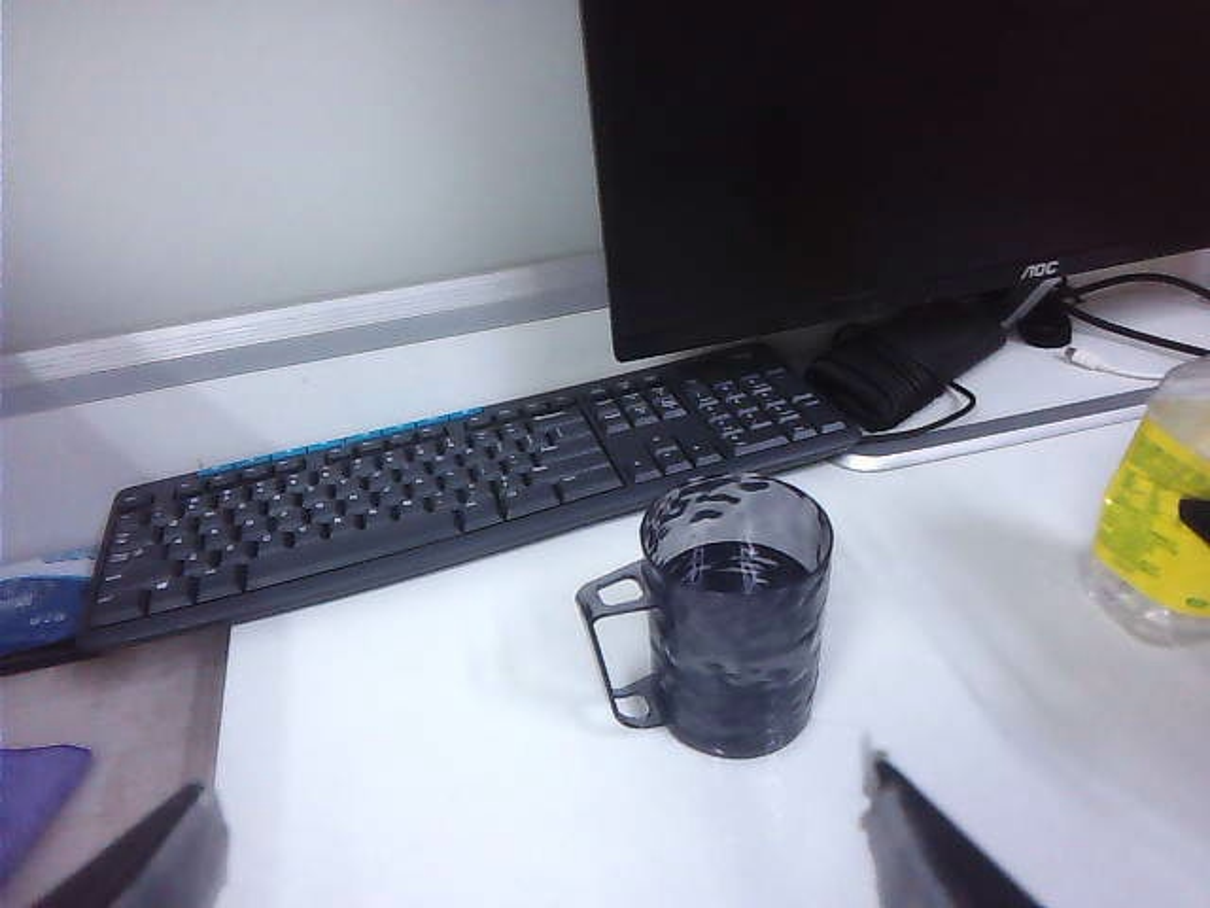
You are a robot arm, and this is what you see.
(1) Report the depth value at the cup. No need to be exact.
Solution: Maybe 396 mm.
(2) width of the cup? No need to be exact.
Solution: I'd estimate 96 mm.
(3) Please tell me the depth of the purple cloth as seen from the camera. No need to be exact.
Solution: Close to 433 mm.
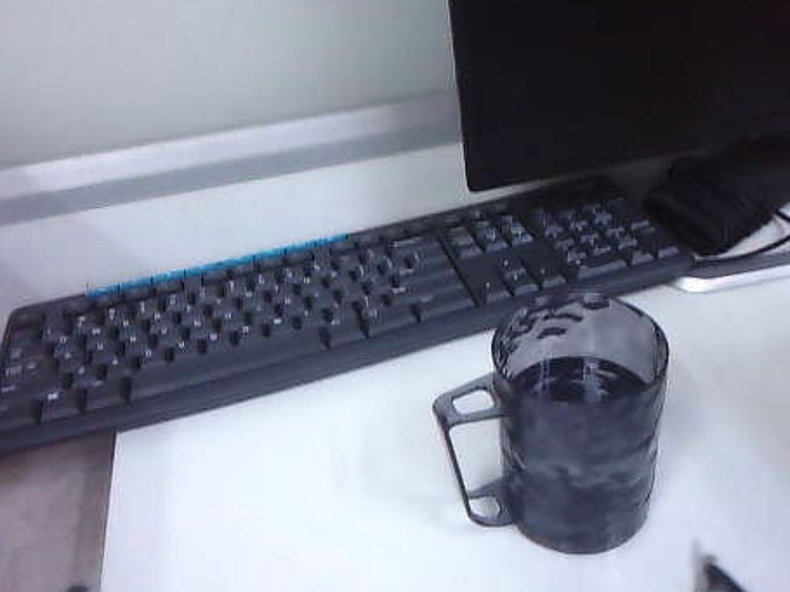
(4) Report the depth value at the cup. No need to be exact.
Solution: Maybe 398 mm.
